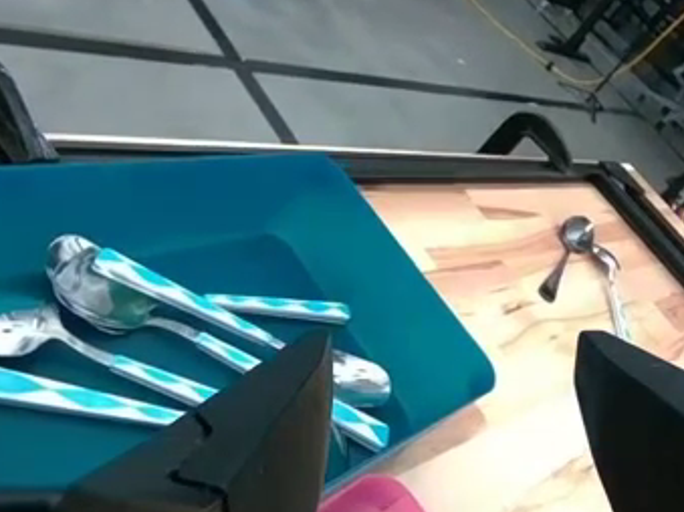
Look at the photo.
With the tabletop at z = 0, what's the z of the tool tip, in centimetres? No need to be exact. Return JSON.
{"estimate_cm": 22}
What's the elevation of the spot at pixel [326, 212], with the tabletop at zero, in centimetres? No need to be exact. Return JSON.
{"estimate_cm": 5}
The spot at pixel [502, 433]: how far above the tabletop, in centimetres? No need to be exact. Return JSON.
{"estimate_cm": 0}
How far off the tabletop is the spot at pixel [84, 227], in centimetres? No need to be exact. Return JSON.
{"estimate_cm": 3}
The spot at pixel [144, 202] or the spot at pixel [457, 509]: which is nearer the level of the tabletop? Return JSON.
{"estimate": "spot at pixel [457, 509]"}
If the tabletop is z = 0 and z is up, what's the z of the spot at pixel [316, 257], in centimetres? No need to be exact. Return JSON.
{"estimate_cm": 2}
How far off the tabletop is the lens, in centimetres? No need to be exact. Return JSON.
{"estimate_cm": 29}
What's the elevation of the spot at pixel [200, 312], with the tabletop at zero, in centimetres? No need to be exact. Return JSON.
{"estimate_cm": 2}
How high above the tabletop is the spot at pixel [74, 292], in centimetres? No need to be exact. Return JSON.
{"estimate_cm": 2}
